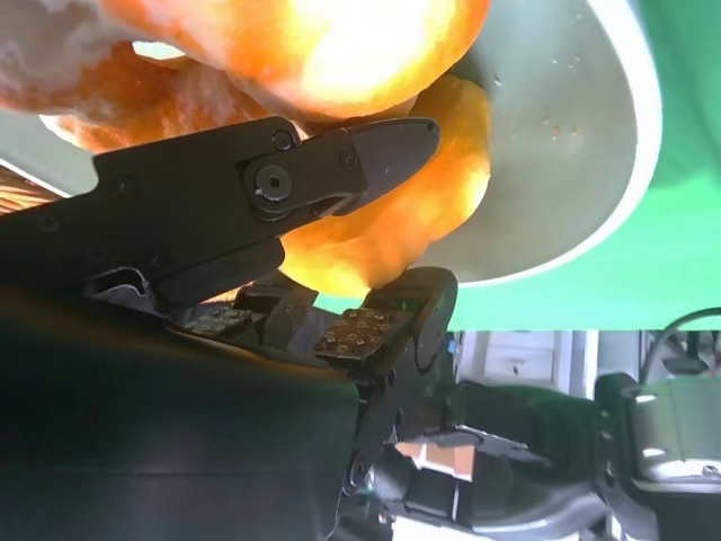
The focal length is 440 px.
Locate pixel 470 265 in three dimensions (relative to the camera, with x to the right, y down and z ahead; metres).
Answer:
(0.046, -0.002, 0.195)

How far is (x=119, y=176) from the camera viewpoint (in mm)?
65

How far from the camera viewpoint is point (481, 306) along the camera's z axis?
1.754 feet

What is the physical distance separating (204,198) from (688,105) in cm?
20.9

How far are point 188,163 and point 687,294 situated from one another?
42.5 centimetres

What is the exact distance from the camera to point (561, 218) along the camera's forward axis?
0.16m

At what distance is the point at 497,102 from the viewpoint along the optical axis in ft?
0.53

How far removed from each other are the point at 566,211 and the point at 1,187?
249mm

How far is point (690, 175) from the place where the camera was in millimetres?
229

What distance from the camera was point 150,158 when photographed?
0.07 meters

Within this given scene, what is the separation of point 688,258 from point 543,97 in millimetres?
241

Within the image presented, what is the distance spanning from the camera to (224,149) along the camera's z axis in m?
0.07

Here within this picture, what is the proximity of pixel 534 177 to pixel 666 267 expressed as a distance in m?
0.23

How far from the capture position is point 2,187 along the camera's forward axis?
20.3cm

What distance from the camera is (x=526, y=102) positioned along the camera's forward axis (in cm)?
15.4

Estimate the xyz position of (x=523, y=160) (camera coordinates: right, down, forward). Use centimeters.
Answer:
(6.2, -4.3, 17.1)

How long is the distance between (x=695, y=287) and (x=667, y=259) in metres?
0.06

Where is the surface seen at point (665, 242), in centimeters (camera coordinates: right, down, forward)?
(20.6, -1.8, 29.8)
